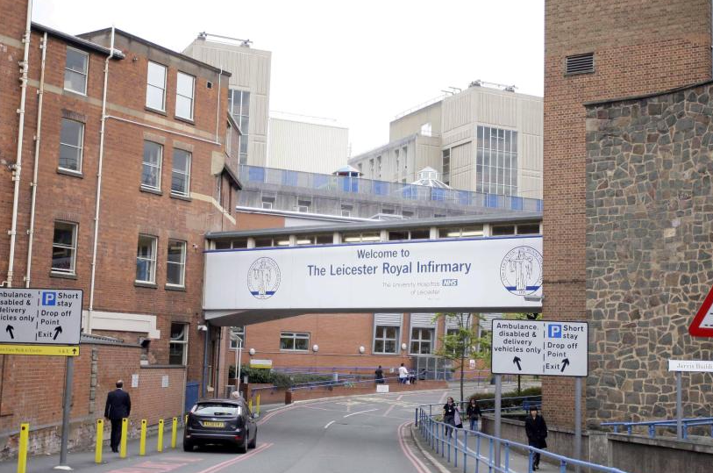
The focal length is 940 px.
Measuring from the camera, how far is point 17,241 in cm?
3033

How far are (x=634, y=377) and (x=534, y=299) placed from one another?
6.25 m

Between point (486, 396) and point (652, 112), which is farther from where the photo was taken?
point (486, 396)

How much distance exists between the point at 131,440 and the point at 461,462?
1062 centimetres

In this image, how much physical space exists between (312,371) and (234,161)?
19439mm

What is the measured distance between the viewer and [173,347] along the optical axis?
37.9 meters

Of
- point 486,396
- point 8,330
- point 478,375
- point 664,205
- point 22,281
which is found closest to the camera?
point 8,330

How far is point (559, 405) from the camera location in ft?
88.5

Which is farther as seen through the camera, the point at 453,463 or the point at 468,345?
the point at 468,345

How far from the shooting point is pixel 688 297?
72.8 feet

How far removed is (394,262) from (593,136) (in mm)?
11124

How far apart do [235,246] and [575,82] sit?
58.7ft

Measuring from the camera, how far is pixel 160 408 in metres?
32.8

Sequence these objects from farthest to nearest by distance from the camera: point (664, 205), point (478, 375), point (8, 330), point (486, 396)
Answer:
point (478, 375) > point (486, 396) > point (664, 205) > point (8, 330)

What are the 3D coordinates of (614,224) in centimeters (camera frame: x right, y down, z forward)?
(663, -32, 2406)

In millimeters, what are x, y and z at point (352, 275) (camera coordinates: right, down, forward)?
(-164, 1439, 34987)

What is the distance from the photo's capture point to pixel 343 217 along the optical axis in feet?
237

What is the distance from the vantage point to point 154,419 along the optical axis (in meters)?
32.4

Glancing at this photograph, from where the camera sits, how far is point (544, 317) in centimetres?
2820

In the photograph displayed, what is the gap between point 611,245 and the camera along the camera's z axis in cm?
2406

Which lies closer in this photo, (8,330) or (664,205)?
(8,330)

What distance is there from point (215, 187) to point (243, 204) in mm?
32218

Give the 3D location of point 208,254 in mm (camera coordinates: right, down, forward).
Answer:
(-6131, 725, 38823)
